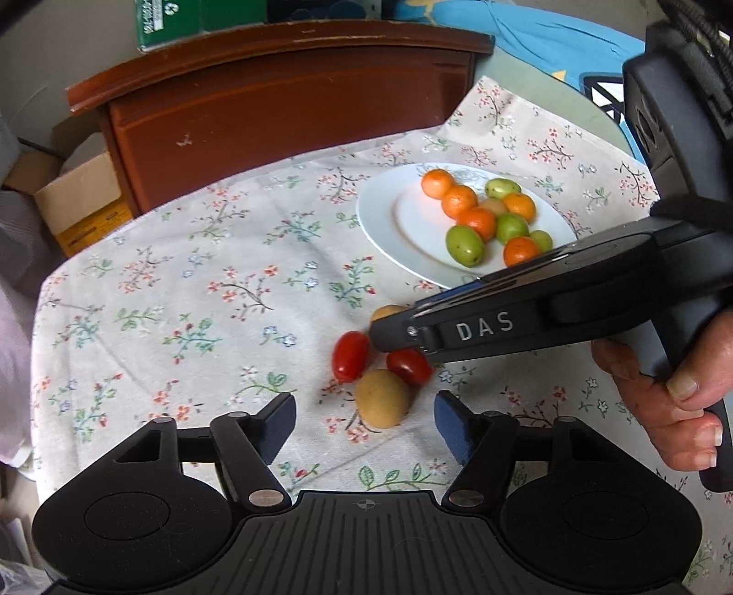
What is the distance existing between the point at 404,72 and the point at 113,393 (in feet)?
1.378

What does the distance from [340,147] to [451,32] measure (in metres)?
0.203

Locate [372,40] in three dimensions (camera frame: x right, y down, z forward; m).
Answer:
(0.005, -0.278, 0.261)

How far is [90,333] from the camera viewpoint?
0.198 metres

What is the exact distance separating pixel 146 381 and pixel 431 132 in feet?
1.403

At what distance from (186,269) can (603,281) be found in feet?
0.886

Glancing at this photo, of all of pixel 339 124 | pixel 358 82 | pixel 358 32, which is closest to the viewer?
pixel 358 32

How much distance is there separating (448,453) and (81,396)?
0.771 ft

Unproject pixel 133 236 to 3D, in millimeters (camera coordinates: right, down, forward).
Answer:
(-223, -77, 264)

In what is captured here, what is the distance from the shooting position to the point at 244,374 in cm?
19.0

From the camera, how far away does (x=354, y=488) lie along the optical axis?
150 mm

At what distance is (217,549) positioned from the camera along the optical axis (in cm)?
4.3

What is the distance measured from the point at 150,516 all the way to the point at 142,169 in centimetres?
31.5

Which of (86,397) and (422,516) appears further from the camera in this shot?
(86,397)

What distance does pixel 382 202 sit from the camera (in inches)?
11.35

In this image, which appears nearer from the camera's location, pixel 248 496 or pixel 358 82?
pixel 248 496

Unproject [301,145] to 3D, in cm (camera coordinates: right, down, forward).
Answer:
(-7.2, -18.6, 33.4)

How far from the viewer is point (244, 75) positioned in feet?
0.788

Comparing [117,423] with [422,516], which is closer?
[422,516]

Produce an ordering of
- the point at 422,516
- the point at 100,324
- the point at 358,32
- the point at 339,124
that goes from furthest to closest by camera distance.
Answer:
the point at 339,124, the point at 358,32, the point at 100,324, the point at 422,516

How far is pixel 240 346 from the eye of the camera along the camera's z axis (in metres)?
0.202

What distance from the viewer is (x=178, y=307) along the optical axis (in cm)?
21.9

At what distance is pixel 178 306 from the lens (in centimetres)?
22.0
